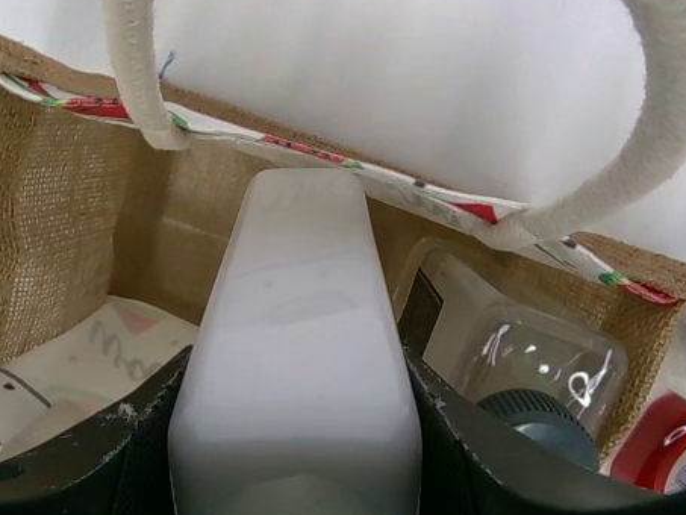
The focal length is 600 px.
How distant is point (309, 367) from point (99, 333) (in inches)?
7.04

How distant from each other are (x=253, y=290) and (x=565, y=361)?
8.9 centimetres

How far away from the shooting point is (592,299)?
197 mm

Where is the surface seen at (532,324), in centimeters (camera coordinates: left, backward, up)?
(-5.2, -16.6, -1.9)

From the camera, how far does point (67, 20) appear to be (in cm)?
30.2

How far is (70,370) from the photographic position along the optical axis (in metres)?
0.23

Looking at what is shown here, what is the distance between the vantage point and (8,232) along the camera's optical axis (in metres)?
0.19

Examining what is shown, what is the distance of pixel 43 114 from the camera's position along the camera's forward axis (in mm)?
188

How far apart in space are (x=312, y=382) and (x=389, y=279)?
215 mm

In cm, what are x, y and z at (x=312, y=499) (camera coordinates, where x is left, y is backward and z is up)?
(0.5, -9.6, -4.0)

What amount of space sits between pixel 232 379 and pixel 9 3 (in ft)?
0.95

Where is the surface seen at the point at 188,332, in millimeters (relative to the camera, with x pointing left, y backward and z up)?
(77, -293, -38)

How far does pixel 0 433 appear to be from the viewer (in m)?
0.19

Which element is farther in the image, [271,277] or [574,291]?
[574,291]

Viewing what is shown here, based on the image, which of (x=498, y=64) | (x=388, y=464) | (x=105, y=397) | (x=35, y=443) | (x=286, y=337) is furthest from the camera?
(x=498, y=64)

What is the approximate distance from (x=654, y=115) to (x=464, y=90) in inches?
8.94

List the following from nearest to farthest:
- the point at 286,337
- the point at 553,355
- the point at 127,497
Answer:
1. the point at 127,497
2. the point at 286,337
3. the point at 553,355

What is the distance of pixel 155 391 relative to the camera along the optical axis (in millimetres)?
107

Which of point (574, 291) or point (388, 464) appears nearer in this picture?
point (388, 464)

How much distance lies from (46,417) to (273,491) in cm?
14.3

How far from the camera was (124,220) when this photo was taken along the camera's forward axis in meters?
0.31

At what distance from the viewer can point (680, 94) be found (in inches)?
3.42

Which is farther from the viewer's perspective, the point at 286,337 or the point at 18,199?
the point at 18,199
